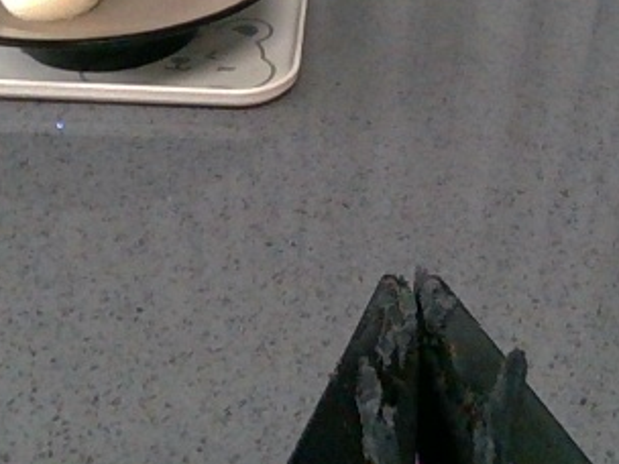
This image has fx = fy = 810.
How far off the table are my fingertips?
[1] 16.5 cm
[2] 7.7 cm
[1]
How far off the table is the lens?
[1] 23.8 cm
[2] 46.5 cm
[1]
